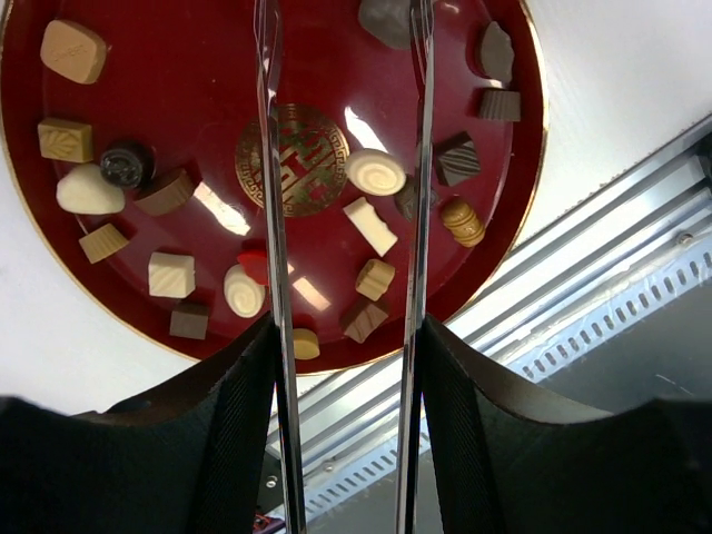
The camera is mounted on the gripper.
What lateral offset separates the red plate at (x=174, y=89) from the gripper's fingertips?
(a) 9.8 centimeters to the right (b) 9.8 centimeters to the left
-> (b)
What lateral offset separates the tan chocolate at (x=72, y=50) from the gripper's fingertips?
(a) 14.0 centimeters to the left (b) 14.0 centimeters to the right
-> (a)
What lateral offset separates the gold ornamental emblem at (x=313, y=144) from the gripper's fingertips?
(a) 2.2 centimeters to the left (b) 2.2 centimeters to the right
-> (a)
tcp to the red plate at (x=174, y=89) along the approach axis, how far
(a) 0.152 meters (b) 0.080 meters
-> (a)
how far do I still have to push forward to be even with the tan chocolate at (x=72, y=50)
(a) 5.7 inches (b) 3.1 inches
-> (a)
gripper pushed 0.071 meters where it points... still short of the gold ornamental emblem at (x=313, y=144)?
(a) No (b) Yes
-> (b)
